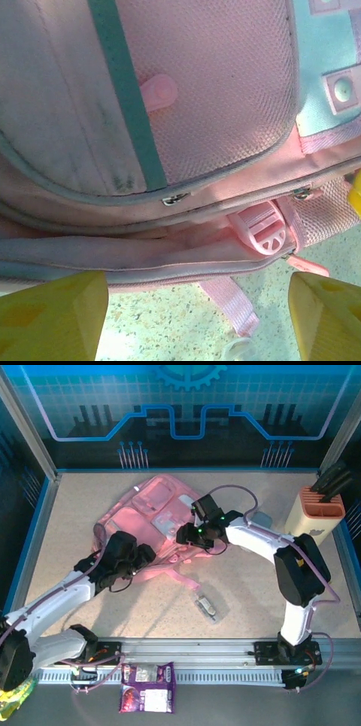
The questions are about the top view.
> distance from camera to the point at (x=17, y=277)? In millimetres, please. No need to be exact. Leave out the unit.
110
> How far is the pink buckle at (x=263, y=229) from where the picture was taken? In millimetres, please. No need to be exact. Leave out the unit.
184
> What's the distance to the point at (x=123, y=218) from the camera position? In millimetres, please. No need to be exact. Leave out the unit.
144
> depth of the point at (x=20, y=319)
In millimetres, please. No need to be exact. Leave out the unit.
71
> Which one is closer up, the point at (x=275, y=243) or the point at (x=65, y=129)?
point at (x=65, y=129)
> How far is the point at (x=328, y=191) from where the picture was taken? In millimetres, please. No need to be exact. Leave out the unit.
212
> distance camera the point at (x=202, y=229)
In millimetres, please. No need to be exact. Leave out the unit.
174
